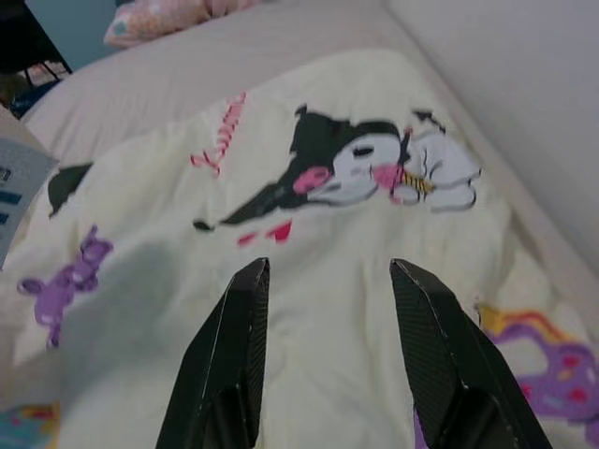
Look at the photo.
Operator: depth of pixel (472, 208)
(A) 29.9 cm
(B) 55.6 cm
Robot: (A) 29.9 cm
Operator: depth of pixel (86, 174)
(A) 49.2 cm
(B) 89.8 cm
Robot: (A) 49.2 cm
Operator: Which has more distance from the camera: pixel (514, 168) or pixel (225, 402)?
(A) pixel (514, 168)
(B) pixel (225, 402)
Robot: (A) pixel (514, 168)
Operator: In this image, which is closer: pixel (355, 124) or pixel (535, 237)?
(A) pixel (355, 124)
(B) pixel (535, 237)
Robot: (B) pixel (535, 237)
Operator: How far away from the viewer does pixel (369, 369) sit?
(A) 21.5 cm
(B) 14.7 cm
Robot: (A) 21.5 cm
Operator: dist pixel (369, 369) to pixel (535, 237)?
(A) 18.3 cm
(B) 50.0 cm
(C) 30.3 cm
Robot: (A) 18.3 cm
